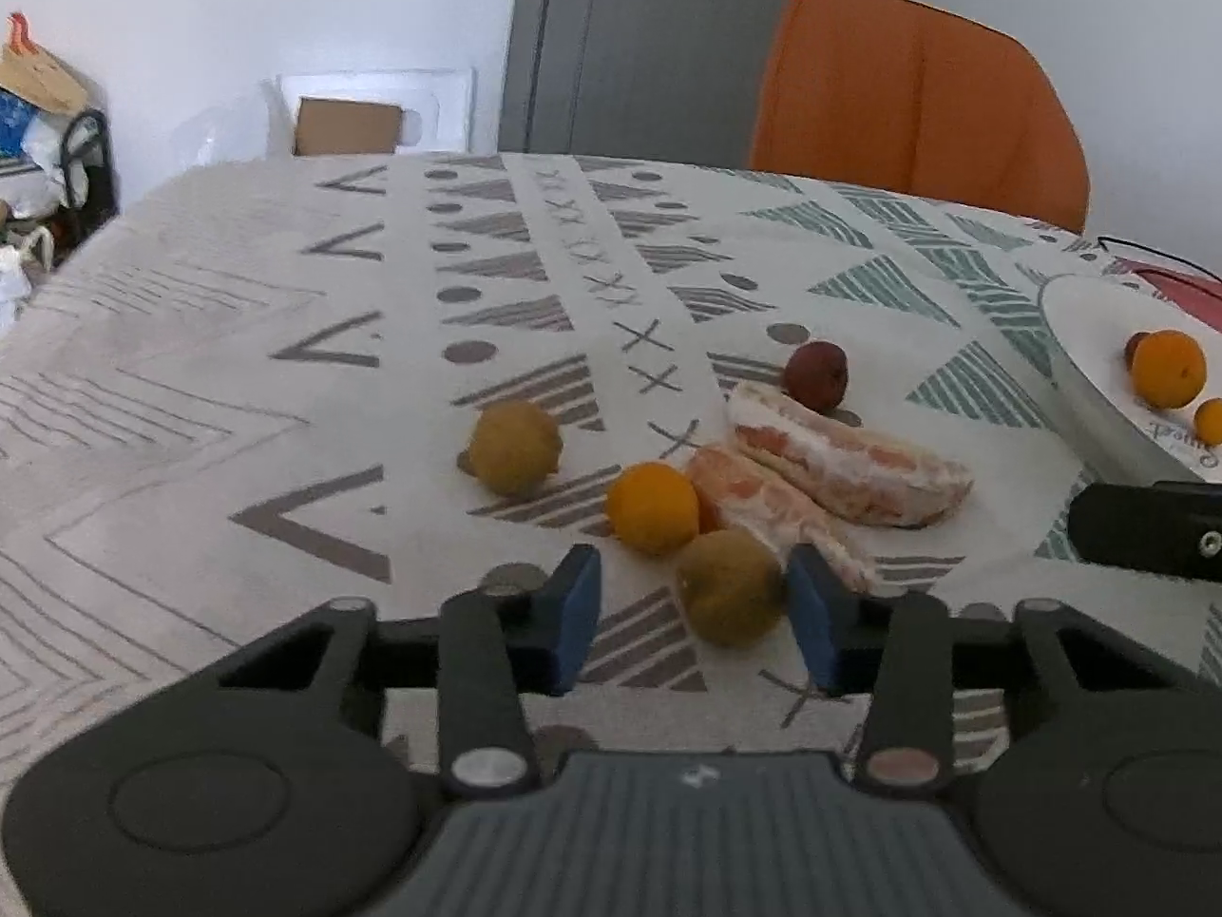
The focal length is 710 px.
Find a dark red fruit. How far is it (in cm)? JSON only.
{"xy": [815, 375], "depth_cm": 25.0}
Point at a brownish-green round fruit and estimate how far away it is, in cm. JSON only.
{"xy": [730, 586], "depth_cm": 15.7}
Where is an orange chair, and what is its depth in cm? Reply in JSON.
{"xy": [915, 102], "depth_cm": 75.6}
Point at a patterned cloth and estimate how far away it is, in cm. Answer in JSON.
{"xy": [231, 377], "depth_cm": 20.2}
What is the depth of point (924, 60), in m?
0.745
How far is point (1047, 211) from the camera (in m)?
0.777
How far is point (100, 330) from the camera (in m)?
0.205
